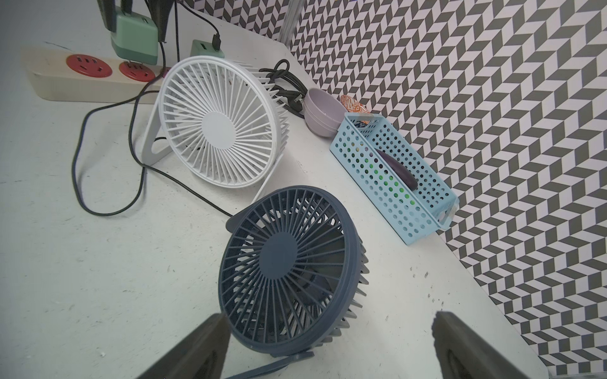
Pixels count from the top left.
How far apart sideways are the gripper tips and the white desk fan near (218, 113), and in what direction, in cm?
left 10.8
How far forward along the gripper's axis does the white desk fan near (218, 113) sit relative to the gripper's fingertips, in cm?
17.2
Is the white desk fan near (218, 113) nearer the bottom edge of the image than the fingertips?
no
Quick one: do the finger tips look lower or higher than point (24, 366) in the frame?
higher
